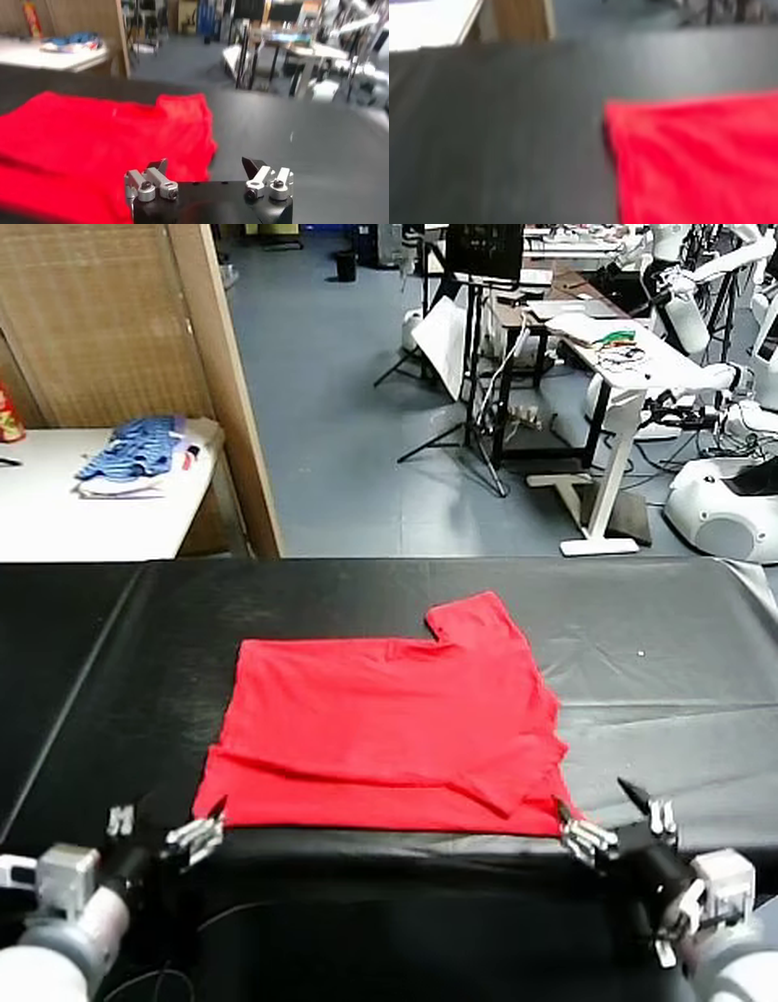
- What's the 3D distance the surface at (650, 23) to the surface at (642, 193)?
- roughly 2.7 m
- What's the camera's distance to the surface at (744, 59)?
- roughly 0.6 m
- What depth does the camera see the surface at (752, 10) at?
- roughly 2.9 m
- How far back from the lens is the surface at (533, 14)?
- roughly 1.2 m
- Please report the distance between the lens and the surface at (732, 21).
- roughly 2.5 m
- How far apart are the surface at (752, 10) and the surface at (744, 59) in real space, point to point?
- roughly 2.5 m
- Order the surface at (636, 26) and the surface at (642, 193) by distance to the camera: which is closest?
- the surface at (642, 193)
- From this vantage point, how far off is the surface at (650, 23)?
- roughly 2.9 m
